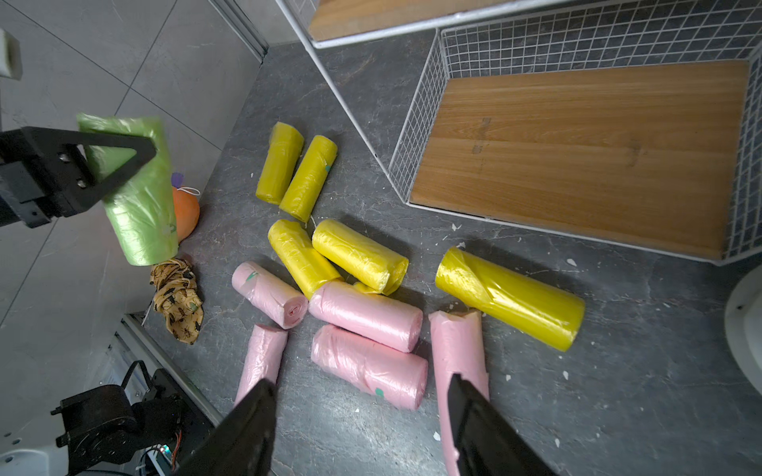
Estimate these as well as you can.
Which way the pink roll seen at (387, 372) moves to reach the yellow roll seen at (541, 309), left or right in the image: right.
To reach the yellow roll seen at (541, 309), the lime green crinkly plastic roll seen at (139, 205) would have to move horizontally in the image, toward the right.
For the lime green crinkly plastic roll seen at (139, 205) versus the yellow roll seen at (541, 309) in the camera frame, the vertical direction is up.
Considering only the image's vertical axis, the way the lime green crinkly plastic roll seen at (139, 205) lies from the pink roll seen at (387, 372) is up.
